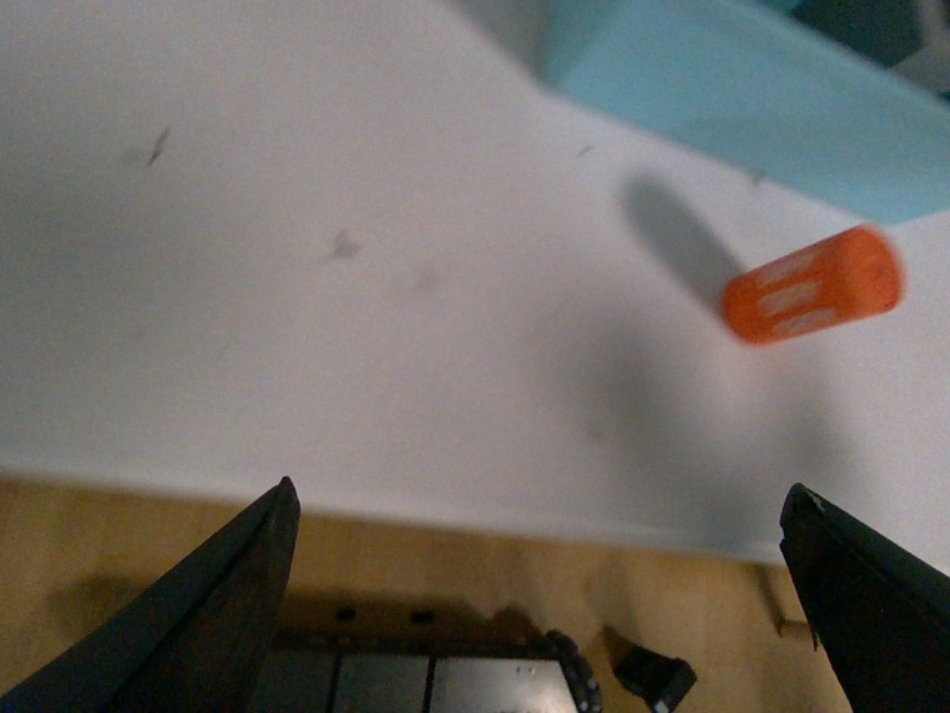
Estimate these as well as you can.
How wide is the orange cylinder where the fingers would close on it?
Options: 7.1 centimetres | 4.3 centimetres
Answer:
4.3 centimetres
